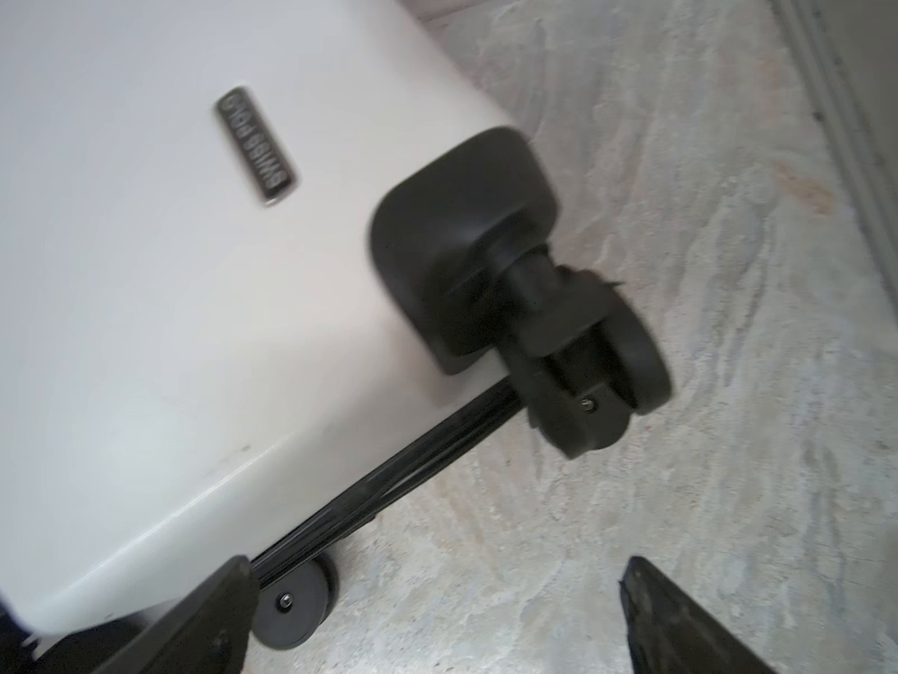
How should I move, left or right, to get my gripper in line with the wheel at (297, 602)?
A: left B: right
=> A
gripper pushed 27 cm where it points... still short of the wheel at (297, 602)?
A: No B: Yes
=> A
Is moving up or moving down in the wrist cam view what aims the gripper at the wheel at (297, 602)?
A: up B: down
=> B
